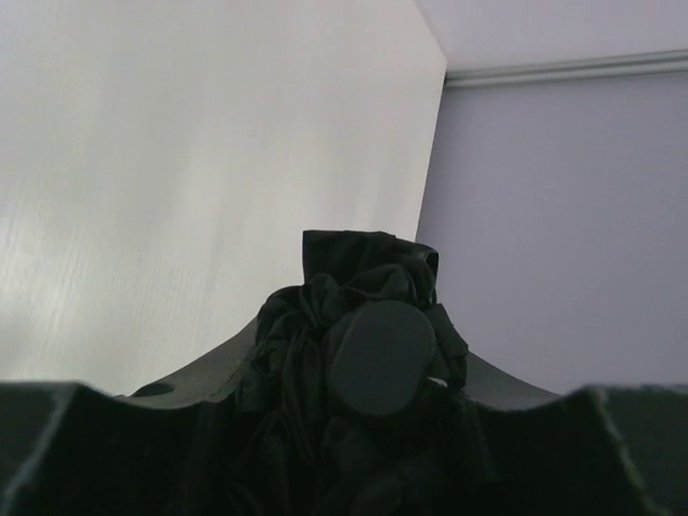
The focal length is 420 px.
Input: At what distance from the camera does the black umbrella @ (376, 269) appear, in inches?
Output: 4.1
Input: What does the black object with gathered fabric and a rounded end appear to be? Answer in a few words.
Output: A folded umbrella
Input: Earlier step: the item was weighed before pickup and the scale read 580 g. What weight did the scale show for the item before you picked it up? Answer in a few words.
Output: 580 g
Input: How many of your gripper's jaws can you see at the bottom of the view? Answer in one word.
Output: Two
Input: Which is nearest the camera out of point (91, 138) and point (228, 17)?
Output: point (91, 138)
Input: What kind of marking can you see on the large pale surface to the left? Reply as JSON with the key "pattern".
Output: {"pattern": "faint streaks like wood grain"}
